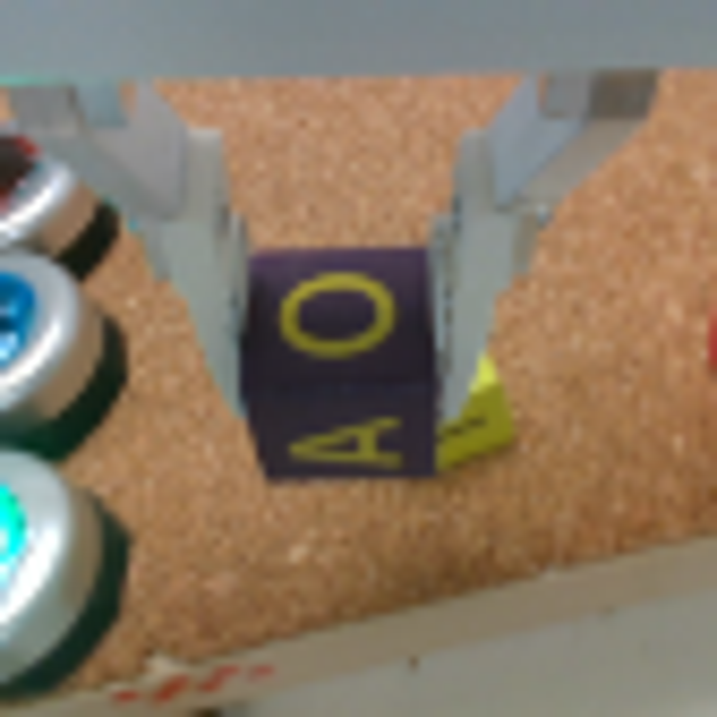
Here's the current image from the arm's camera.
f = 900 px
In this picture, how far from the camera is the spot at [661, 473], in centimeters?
Approximately 24.9 cm.
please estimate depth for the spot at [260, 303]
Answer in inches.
About 7.1 in from the camera.
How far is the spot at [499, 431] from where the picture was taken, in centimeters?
It's about 25.8 cm away.
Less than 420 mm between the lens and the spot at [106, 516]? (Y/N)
Y.
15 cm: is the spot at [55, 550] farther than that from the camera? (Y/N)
Y.
